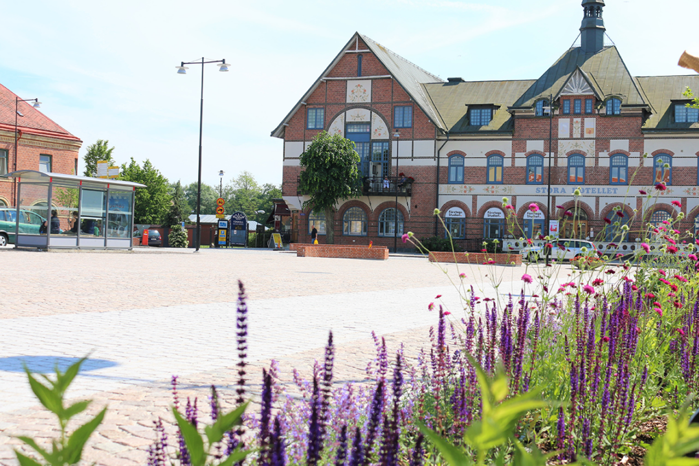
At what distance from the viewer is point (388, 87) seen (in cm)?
4341

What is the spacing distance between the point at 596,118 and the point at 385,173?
549 inches

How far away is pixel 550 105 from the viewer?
37500mm

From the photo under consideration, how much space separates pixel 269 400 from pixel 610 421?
2.33 m

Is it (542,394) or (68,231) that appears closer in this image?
(542,394)

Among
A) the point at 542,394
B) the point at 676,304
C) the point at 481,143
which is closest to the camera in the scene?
the point at 542,394

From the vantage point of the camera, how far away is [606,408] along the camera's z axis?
2936 millimetres

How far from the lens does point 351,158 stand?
136 ft

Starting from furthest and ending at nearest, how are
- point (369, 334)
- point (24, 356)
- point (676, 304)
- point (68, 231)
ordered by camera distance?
1. point (68, 231)
2. point (369, 334)
3. point (24, 356)
4. point (676, 304)

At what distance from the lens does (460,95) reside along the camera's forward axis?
47.1 m

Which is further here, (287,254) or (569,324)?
(287,254)

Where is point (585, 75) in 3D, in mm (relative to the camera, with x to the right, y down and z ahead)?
(14765, -9864, 39812)

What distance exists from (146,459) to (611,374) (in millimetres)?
2418

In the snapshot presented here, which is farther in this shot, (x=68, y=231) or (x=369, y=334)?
(x=68, y=231)

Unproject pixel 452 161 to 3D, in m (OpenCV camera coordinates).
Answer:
(6.96, -4.82, 42.91)

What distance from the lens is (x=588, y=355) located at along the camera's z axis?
3.49 meters

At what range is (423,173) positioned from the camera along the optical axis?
42875 millimetres

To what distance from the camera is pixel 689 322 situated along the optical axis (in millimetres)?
4738

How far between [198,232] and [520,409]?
32.5 metres

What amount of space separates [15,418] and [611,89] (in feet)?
142

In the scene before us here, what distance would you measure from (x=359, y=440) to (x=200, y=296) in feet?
33.7

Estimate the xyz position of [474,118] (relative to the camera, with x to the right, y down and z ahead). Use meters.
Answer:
(8.63, -7.87, 43.81)

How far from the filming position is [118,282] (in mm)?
13344
